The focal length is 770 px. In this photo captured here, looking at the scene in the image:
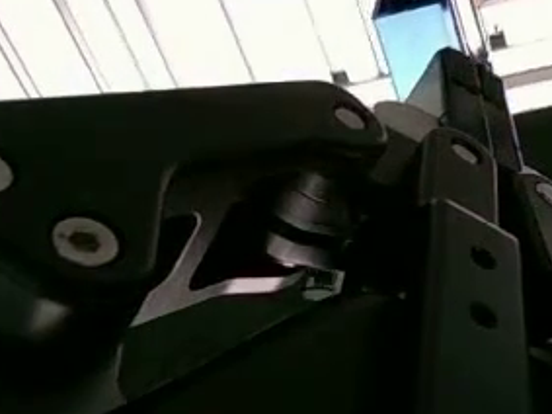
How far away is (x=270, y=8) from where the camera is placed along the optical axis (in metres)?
0.372

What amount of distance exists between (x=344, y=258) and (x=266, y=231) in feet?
0.040

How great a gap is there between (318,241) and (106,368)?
0.041 meters

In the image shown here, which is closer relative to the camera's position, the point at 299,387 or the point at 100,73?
the point at 299,387

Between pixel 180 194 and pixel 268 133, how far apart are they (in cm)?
1.5

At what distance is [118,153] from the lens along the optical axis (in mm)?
89

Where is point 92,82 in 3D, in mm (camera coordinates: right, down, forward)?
(-93, -65, 415)

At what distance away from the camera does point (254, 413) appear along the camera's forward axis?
0.073 meters

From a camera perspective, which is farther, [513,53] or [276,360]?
[513,53]

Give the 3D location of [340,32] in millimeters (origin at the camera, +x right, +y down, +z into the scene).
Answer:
(31, -85, 371)

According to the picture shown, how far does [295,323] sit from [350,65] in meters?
0.307

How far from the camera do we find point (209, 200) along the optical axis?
10.1cm

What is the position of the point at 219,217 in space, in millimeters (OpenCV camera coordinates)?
(-7, 1, 105)

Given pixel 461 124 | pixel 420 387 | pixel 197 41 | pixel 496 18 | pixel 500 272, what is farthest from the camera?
pixel 197 41

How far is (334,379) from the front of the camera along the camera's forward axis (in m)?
0.080

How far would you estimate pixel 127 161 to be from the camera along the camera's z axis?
8.8 centimetres

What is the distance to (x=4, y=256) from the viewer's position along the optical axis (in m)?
0.072

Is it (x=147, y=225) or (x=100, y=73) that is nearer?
(x=147, y=225)

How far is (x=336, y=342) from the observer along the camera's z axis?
0.084m

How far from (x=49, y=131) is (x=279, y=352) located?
0.111ft

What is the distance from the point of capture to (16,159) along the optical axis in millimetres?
82

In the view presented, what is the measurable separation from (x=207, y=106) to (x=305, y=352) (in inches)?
1.46

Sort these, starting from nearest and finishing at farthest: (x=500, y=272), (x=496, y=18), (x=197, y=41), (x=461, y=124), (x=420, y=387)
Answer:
(x=420, y=387) < (x=500, y=272) < (x=461, y=124) < (x=496, y=18) < (x=197, y=41)
